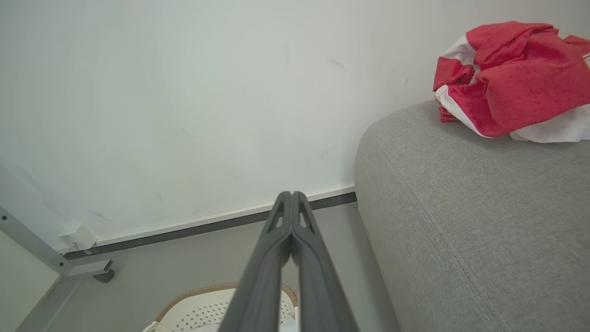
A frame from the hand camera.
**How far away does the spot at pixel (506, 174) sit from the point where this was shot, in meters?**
0.23 meters.

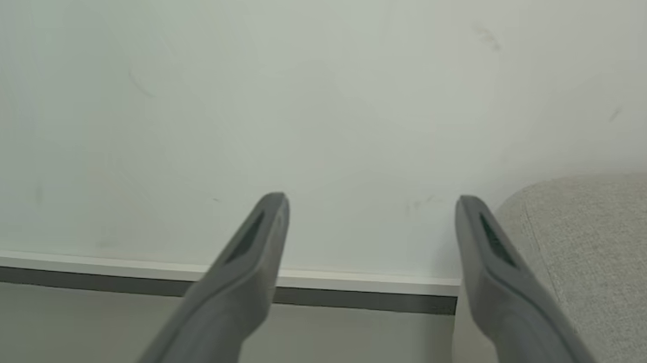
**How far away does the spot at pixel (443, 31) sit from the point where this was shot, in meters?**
0.45 meters.

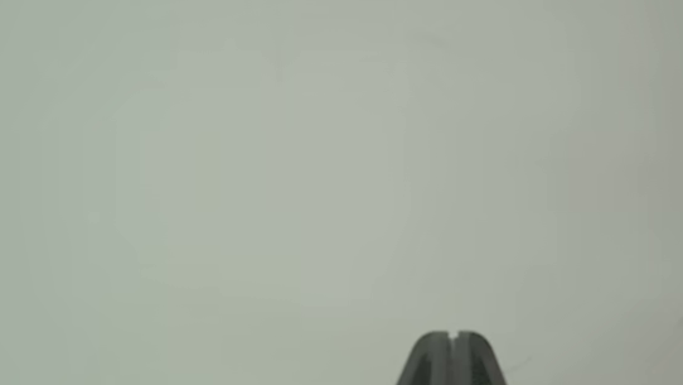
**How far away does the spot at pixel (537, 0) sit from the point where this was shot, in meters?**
0.50 meters.

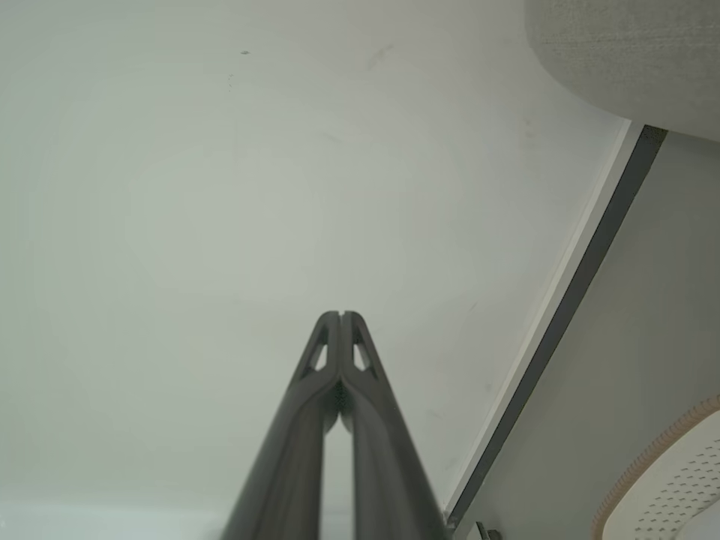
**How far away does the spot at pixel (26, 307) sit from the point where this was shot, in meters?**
0.57 meters.

